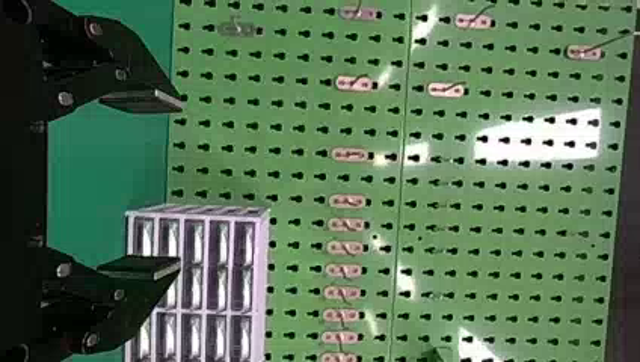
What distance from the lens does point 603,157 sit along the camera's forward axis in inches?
28.34

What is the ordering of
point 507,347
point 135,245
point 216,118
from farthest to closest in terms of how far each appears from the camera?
point 507,347 → point 216,118 → point 135,245

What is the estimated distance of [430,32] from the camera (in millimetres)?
694

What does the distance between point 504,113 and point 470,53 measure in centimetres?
15.1

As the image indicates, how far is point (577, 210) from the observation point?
2.371 ft

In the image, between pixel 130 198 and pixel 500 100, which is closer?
pixel 130 198

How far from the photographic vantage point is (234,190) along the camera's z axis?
69.1cm

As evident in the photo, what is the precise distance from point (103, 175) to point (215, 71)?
31.8cm

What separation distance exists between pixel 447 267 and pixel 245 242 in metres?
0.449

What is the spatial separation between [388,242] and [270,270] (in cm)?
26.2

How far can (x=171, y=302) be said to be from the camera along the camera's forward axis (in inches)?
21.41

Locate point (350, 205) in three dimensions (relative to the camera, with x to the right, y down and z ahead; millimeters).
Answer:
(68, 49, 703)

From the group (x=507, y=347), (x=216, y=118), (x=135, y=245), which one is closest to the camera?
(x=135, y=245)

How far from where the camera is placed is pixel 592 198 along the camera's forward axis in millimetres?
723

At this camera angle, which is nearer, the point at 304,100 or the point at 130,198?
the point at 130,198

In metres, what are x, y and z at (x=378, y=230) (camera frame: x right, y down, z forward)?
(0.128, 0.102, 0.706)

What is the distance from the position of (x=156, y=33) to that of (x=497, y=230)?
32.69 inches

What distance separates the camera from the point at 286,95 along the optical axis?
68.6 cm

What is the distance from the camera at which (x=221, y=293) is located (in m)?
0.543

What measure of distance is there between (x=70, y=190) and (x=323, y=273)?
1.571 ft

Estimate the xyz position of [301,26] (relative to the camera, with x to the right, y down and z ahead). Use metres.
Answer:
(-0.038, -0.330, 0.682)

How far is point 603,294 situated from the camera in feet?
2.406
